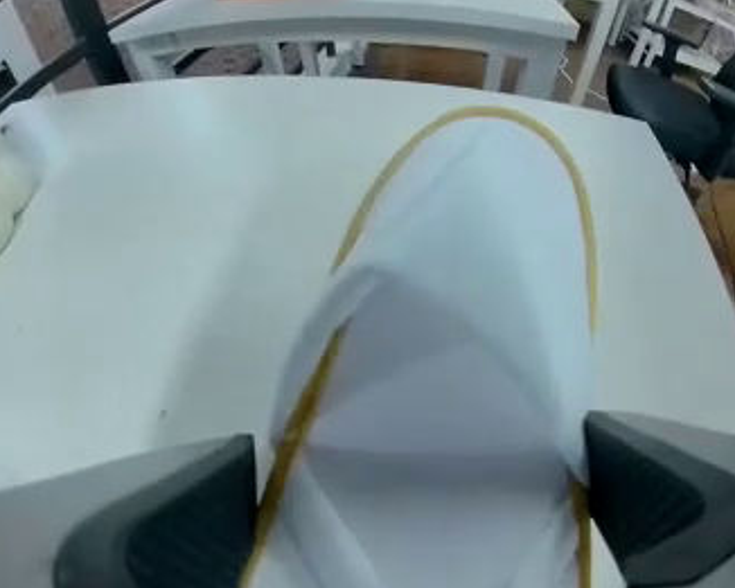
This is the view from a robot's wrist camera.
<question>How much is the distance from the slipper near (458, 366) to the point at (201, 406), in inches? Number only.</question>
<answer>4.1</answer>
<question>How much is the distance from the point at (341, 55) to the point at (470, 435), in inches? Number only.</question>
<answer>99.9</answer>
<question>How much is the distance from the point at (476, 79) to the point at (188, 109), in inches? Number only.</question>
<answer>86.9</answer>
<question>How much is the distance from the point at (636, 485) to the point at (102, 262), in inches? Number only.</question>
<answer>10.2</answer>
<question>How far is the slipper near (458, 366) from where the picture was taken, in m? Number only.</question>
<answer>0.096</answer>
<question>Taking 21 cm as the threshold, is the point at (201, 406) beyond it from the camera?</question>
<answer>no</answer>
